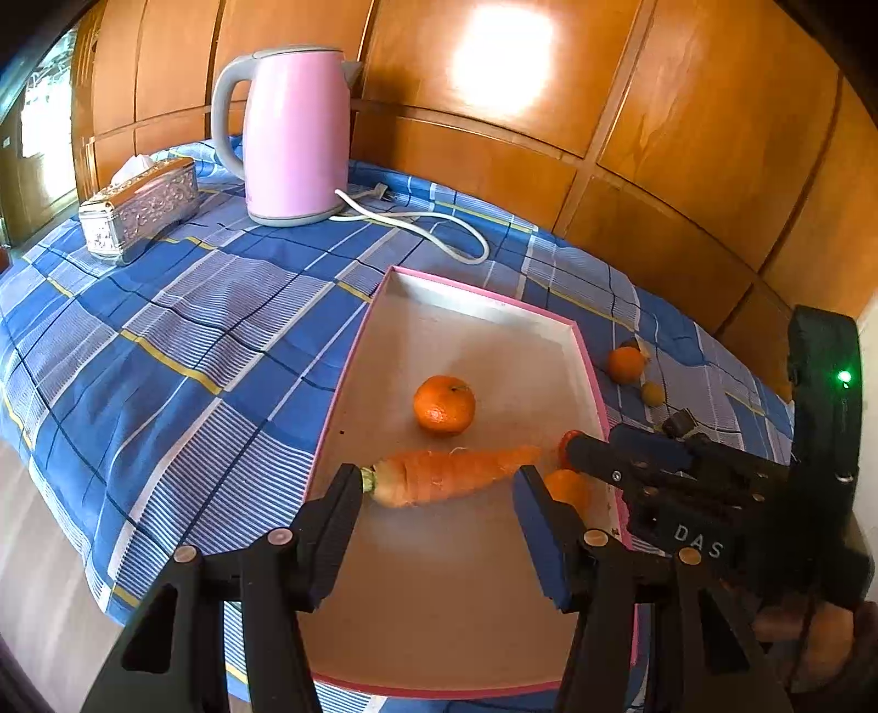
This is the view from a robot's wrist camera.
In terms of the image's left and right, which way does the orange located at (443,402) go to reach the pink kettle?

Left.

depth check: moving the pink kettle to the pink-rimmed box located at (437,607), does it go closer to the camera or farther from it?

Closer.

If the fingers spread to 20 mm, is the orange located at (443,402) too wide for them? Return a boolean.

True

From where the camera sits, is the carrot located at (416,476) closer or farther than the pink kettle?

Closer.

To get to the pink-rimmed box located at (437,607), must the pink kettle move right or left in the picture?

Right.

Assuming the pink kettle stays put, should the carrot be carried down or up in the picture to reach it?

Up.

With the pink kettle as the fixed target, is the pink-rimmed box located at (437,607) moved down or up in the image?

Up.

